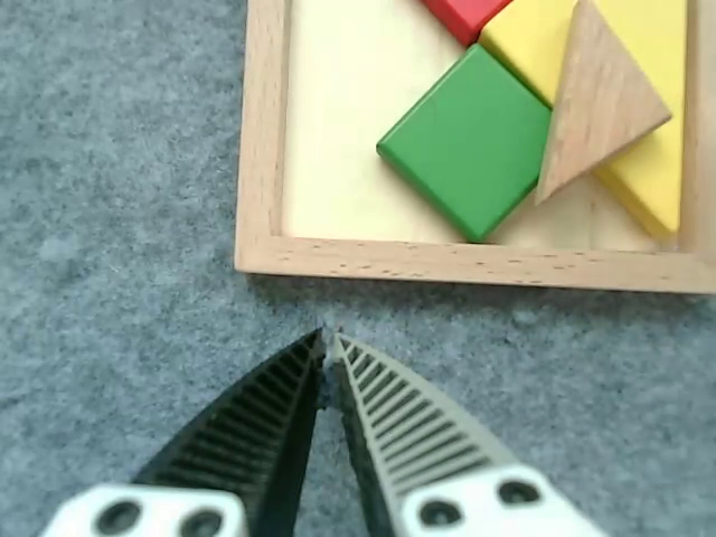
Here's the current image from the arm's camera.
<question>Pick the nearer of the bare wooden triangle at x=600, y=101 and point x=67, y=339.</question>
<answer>bare wooden triangle at x=600, y=101</answer>
